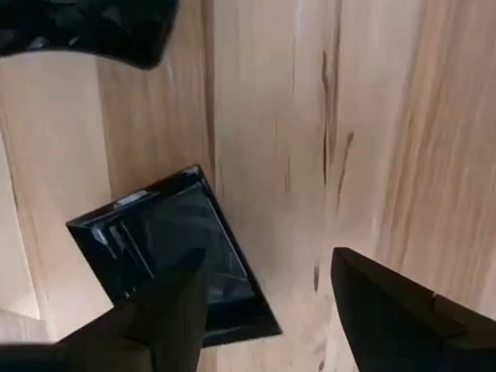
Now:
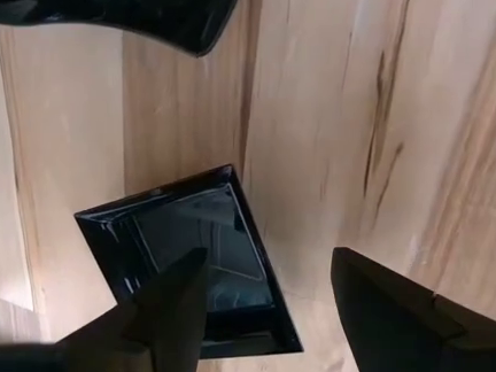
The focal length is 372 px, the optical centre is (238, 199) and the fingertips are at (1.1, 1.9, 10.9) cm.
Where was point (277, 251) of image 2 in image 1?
[252, 244]
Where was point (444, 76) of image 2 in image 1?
[381, 69]
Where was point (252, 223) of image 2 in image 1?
[223, 219]
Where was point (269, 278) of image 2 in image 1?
[246, 270]
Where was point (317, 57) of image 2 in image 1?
[267, 61]
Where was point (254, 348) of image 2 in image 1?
[239, 335]
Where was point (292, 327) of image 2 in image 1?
[270, 312]
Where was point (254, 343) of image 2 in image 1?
[238, 330]
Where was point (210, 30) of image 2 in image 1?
[158, 46]
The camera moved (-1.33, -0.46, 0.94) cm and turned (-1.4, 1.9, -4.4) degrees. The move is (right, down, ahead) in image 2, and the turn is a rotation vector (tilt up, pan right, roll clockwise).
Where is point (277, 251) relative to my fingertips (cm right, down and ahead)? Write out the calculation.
In image 1: (252, 244)
Lens distortion: small
Without the rotation = (252, 244) rotated by (1.4, -1.9, 4.4) degrees = (237, 235)
Parallax in x = 237 - 277 = -40 px
Pixels from centre = 237 - 238 = -1 px
Depth = (focal length * move right - pixels from centre * move ahead) / parallax = (372 * (-1.33) - (-1) * 0.94) / (-40) = (-494.76 - (-0.94)) / (-40) = -493.82 / (-40) = 12.3 cm
Right of the camera = (x - centre x) * depth / focal length = (277 - 238) * 12.3 / 372 = 1.3 cm
Down from the camera = (y - centre y) * depth / focal length = (251 - 199) * 12.3 / 372 = 1.7 cm
From the fingertips = (right, down, depth) - fingertips = (1.3, 1.7, 12.3) - (1.1, 1.9, 10.9) = (0.2, -0.2, 1.4) cm
Would the fingertips close on that exact spot? maybe
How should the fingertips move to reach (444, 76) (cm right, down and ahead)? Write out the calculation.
In image 1: (381, 69)
Lens distortion: small
Without the rotation = (381, 69) rotated by (1.4, -1.9, 4.4) degrees = (378, 71)
Parallax in x = 378 - 444 = -66 px
Pixels from centre = 378 - 238 = 140 px
Depth = (focal length * move right - pixels from centre * move ahead) / parallax = (372 * (-1.33) - 140 * 0.94) / (-66) = (-494.76 - 131.6) / (-66) = -626.36 / (-66) = 9.5 cm
Right of the camera = (x - centre x) * depth / focal length = (444 - 238) * 9.5 / 372 = 5.3 cm
Down from the camera = (y - centre y) * depth / focal length = (76 - 199) * 9.5 / 372 = -3.1 cm
From the fingertips = (right, down, depth) - fingertips = (5.3, -3.1, 9.5) - (1.1, 1.9, 10.9) = (4.2, -5.0, -1.4) cm
Would the fingertips close on that exact spot? no
